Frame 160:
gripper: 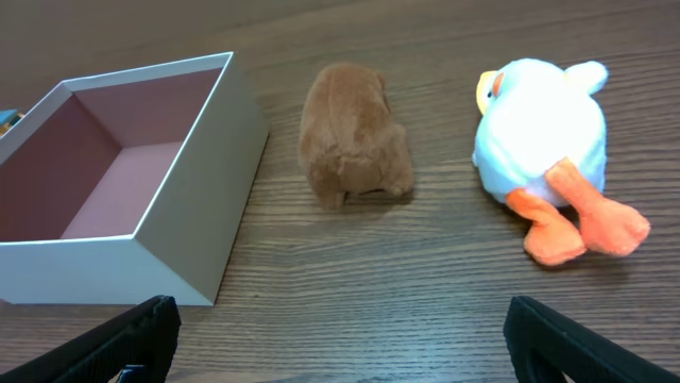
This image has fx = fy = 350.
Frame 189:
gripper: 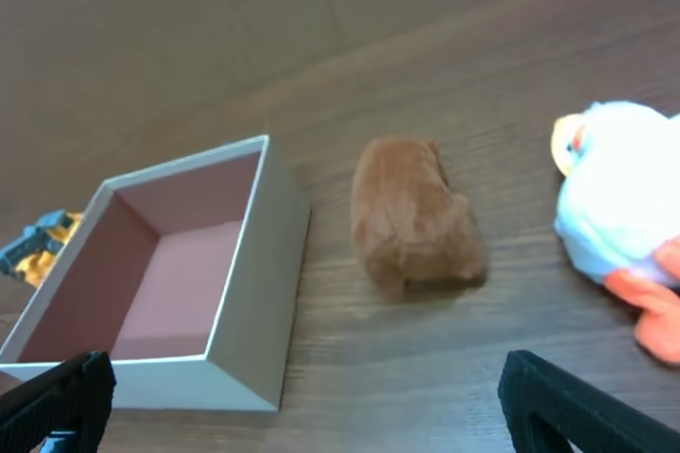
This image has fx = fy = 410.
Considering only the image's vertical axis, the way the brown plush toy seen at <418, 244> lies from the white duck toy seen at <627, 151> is down.
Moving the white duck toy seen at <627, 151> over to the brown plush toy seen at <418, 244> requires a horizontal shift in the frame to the left.
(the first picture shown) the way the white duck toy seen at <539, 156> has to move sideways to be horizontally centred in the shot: left.
